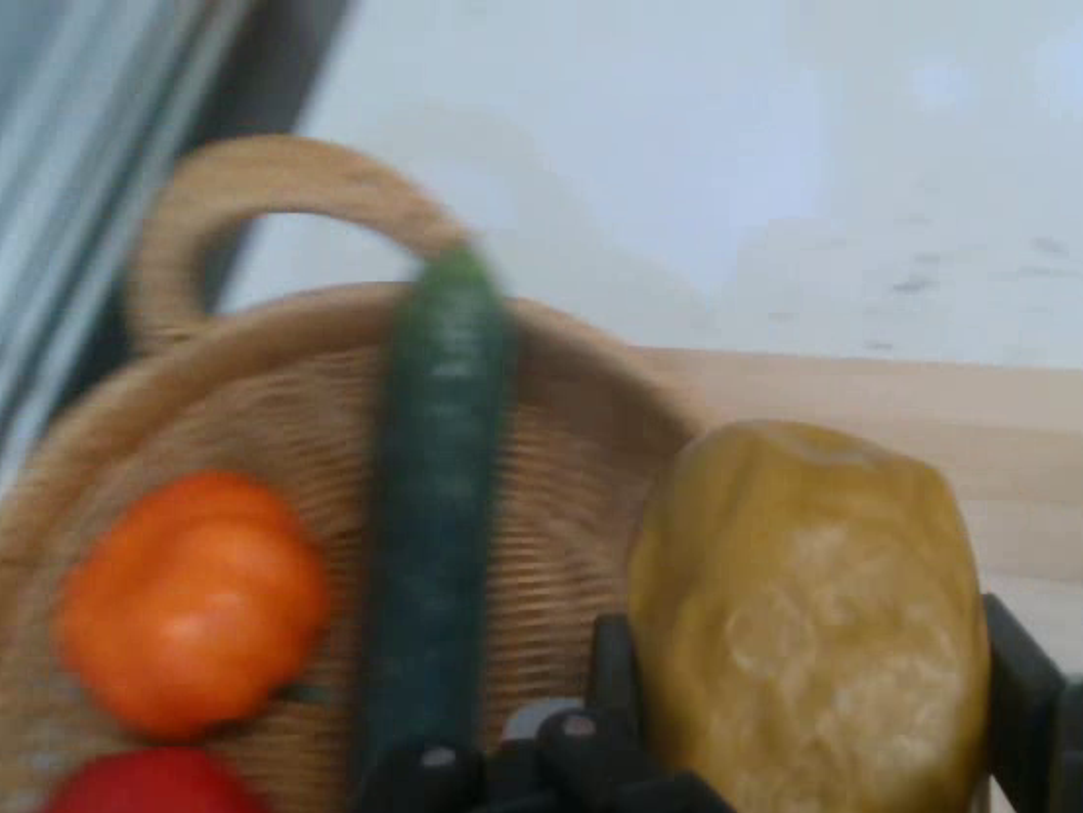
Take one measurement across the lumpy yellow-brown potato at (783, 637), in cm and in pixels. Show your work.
True size ~ 4.7 cm
Opposite edges: (638, 645), (985, 627)
Size in pixels = sqrt((985 - 638)**2 + (645 - 627)**2) = 347 px
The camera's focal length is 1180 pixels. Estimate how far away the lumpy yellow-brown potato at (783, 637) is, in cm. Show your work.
Distance = focal length * true size / size in pixels = 1180 * 4.7 / 347 = 16.0 cm
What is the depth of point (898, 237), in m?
0.410
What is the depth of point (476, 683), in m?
0.321
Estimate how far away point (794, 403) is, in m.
0.386
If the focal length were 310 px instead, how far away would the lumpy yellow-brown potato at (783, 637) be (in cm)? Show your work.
Distance = focal length * true size / size in pixels = 310 * 4.7 / 347 = 4.2 cm
